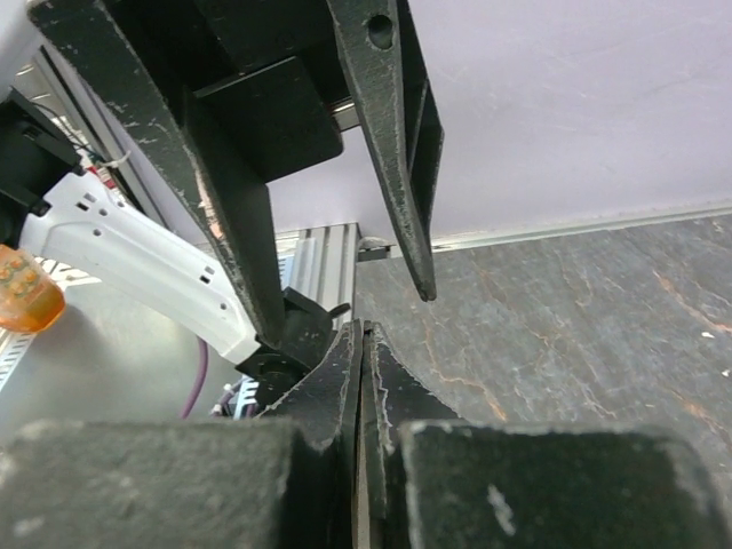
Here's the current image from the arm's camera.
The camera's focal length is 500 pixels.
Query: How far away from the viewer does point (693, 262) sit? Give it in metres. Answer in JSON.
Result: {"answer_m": 0.58}
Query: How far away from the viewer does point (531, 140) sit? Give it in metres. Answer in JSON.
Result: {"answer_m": 0.65}
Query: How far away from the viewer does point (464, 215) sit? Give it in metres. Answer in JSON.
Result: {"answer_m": 0.73}
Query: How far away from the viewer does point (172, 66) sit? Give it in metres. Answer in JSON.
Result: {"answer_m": 0.16}
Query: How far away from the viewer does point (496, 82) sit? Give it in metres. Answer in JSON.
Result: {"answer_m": 0.60}
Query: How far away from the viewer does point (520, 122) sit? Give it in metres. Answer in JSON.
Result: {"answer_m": 0.63}
